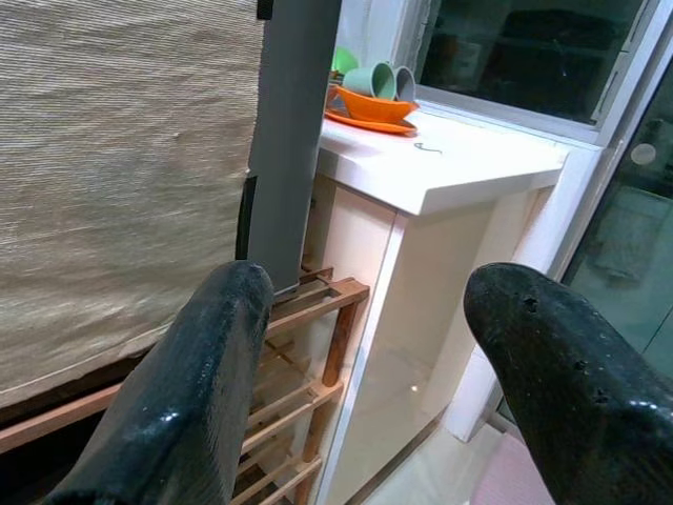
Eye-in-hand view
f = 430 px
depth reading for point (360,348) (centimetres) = 63
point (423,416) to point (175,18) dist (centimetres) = 94
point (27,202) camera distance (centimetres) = 25
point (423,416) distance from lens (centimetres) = 98
